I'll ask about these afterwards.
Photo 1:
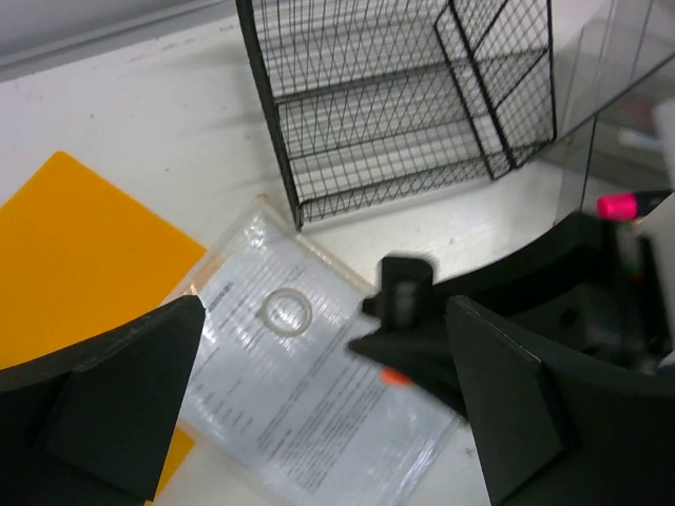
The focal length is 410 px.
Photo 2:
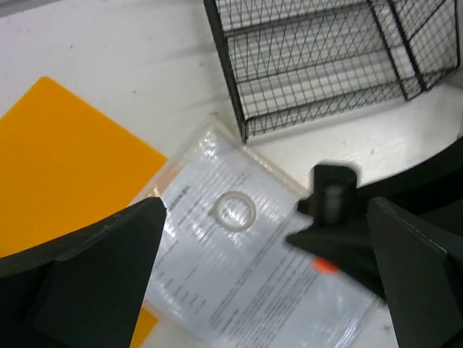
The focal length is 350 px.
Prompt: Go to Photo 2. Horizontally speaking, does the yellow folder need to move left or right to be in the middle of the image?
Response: right

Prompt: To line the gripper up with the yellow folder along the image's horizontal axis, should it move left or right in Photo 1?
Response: left

